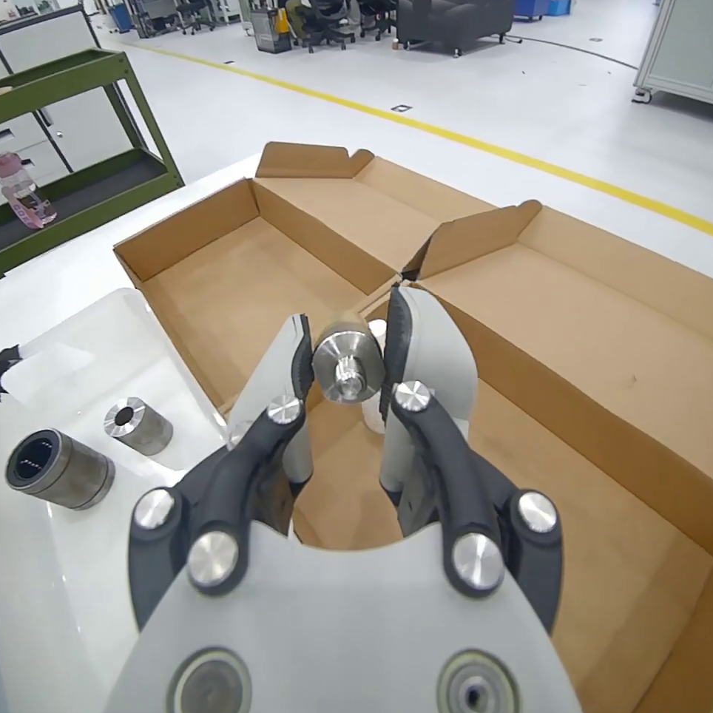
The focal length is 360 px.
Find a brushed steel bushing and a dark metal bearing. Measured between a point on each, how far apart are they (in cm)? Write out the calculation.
Brushed steel bushing: pixel (135, 426), depth: about 30.3 cm
Dark metal bearing: pixel (58, 463), depth: about 27.0 cm
Difference in the image plane: about 4.9 cm
Depth difference = 30.3 - 27.0 = 3.3 cm
Total distance = sqrt(difference in the image plane^2 + depth difference^2) = sqrt(4.9^2 + 3.3^2) = 5.9 cm
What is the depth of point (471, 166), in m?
1.75
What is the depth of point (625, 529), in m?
0.25
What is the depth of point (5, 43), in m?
1.22
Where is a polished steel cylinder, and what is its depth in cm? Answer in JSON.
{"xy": [342, 367], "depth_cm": 11.0}
